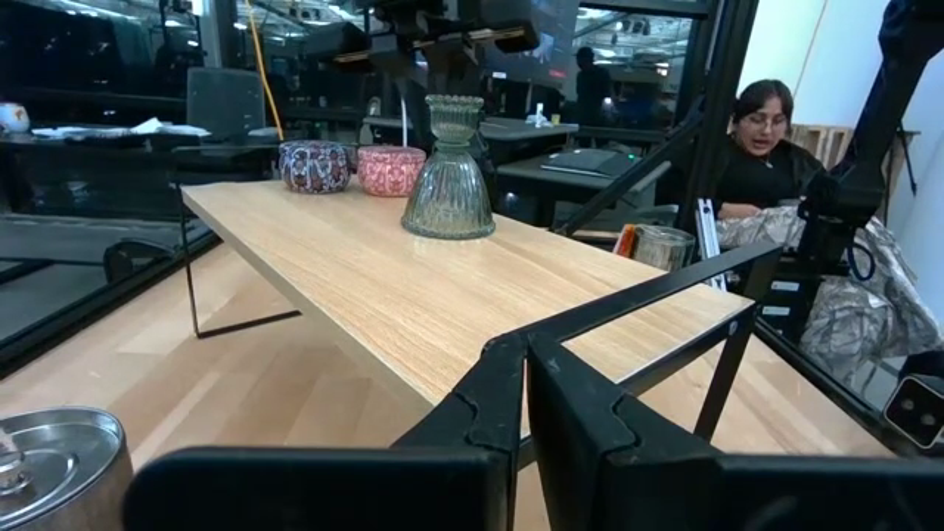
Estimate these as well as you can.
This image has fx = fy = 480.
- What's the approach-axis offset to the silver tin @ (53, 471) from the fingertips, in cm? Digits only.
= 5.8
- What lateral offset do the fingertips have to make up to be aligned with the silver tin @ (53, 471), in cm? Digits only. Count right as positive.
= -18.5
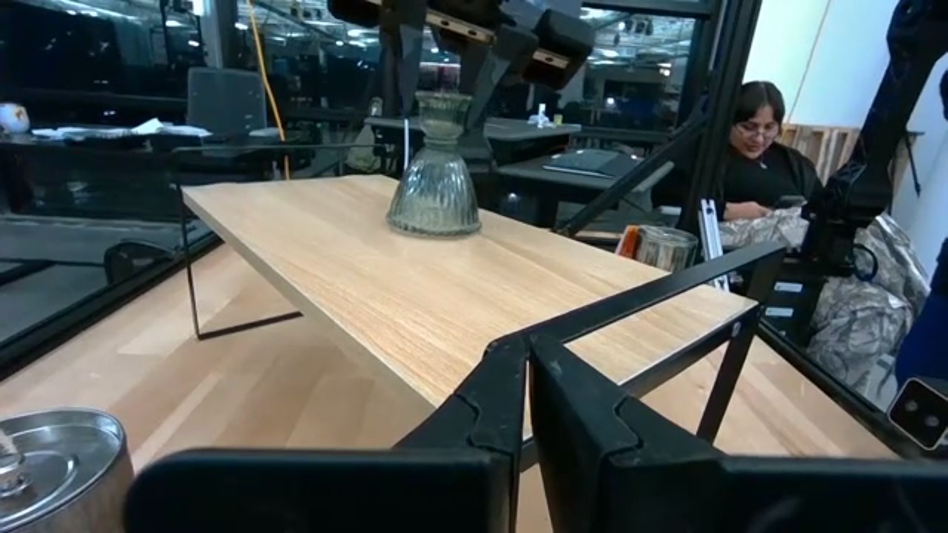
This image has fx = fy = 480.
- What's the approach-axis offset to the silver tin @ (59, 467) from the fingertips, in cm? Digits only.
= 6.1
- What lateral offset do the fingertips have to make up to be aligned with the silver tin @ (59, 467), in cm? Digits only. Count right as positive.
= -18.4
